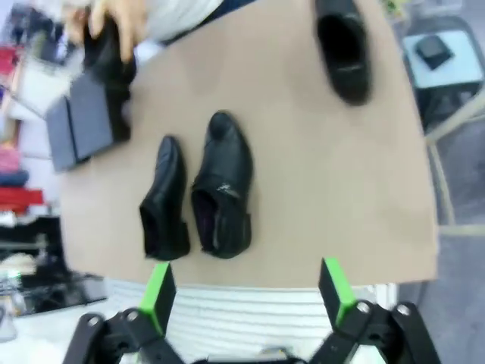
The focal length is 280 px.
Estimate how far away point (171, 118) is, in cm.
62.5
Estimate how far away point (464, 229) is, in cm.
74.8
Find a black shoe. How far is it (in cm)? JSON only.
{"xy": [221, 186], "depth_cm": 45.6}
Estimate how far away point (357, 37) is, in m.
0.331
